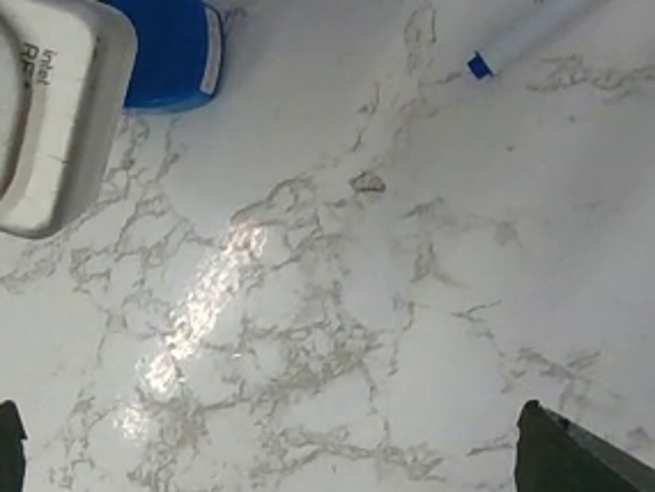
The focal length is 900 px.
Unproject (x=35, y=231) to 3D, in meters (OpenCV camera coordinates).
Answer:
(-0.050, -0.003, 0.153)

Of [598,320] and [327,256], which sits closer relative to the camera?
[598,320]

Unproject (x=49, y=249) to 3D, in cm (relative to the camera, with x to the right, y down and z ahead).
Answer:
(-11.2, 0.2, 35.7)

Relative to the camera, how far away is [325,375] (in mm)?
320

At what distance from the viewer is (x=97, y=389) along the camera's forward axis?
35.0 centimetres

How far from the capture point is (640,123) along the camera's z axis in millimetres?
289

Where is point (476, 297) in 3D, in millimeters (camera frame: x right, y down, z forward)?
(50, 18, 303)

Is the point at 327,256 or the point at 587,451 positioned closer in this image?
the point at 587,451

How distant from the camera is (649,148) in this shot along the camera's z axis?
0.944 ft

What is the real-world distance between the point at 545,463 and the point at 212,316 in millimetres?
214

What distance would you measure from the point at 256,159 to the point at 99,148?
0.170 metres

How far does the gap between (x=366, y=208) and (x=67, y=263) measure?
125 millimetres

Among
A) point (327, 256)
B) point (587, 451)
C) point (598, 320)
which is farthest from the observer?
point (327, 256)

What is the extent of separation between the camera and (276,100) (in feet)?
1.073

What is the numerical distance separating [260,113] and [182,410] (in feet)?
0.376

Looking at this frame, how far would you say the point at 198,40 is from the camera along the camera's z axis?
0.317 meters

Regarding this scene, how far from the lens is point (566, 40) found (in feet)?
0.971

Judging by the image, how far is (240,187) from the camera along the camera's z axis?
33.1 centimetres

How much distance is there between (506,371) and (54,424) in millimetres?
182

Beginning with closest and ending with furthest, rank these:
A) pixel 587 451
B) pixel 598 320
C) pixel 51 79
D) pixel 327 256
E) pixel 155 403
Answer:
pixel 587 451 < pixel 51 79 < pixel 598 320 < pixel 327 256 < pixel 155 403

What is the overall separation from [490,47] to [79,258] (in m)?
0.175

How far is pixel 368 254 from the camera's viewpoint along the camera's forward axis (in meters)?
0.316
